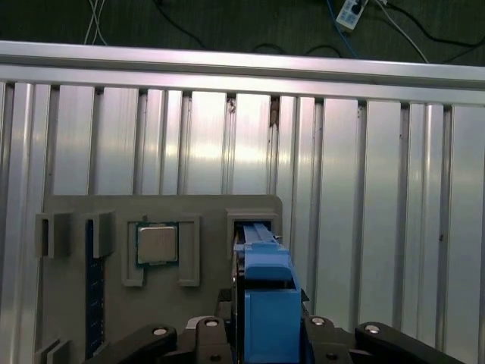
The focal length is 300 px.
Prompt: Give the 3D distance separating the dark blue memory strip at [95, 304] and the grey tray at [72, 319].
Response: around 31 mm

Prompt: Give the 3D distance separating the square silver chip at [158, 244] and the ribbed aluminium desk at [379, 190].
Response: around 202 mm

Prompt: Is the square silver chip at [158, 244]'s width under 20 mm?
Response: no

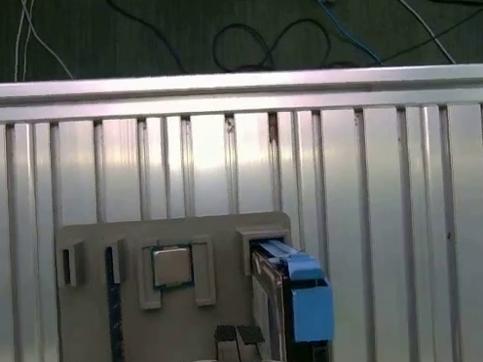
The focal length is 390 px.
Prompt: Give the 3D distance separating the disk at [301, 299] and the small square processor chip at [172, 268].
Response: around 162 mm

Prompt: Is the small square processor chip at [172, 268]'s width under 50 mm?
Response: yes

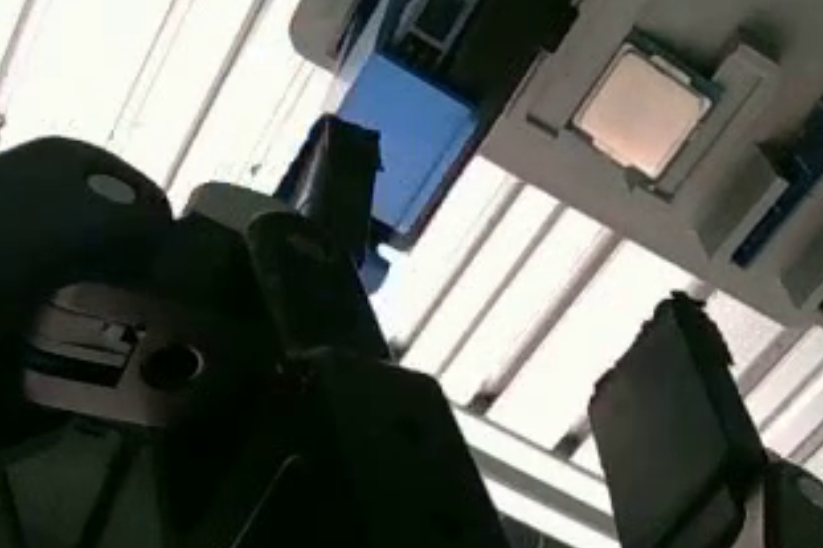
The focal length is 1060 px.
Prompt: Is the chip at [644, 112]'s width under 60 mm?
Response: yes

